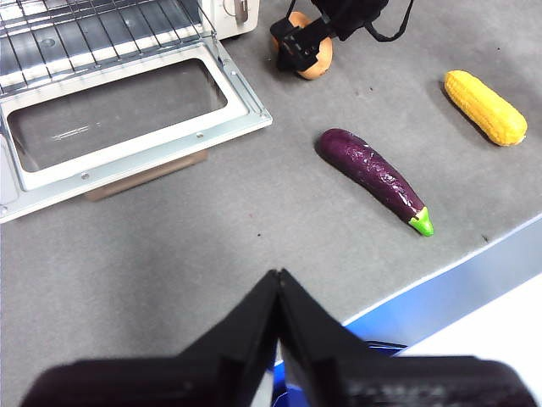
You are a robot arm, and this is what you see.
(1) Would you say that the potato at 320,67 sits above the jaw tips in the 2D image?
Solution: yes
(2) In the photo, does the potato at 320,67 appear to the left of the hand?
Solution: no
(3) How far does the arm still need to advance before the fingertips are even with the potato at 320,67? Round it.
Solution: approx. 43 centimeters
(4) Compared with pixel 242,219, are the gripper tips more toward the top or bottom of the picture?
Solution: bottom
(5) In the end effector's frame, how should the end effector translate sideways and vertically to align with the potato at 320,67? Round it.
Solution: right by 6 centimeters, then up by 6 centimeters
